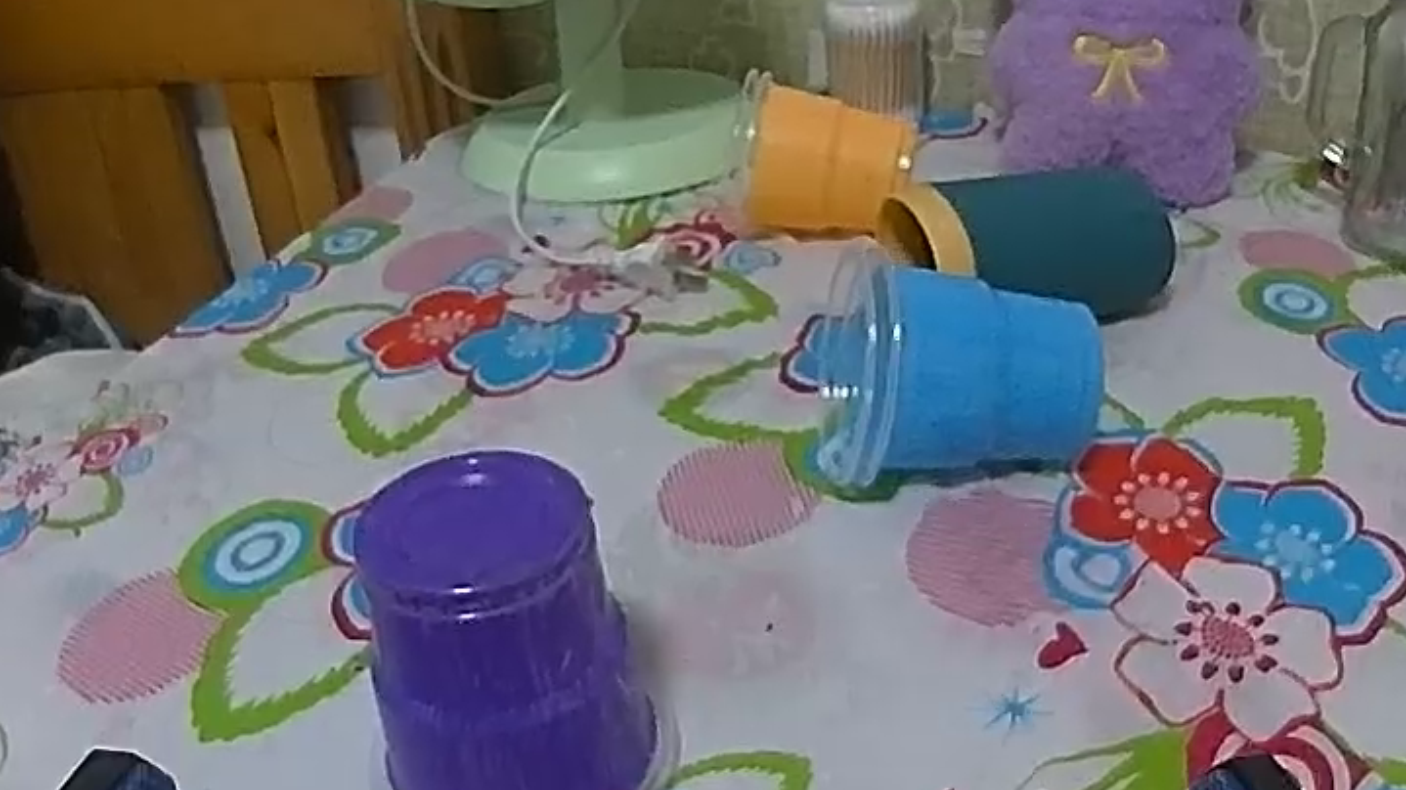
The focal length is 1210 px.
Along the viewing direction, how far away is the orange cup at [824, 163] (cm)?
Approx. 51.8 cm.

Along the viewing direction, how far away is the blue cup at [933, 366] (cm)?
Approx. 35.1 cm.

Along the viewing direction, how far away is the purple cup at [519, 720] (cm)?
Approx. 25.9 cm.

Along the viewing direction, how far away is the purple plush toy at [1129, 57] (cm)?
Approx. 52.9 cm.

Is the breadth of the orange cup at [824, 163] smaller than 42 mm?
No.

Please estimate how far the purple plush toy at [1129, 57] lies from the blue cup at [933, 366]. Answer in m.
Approx. 0.276 m.

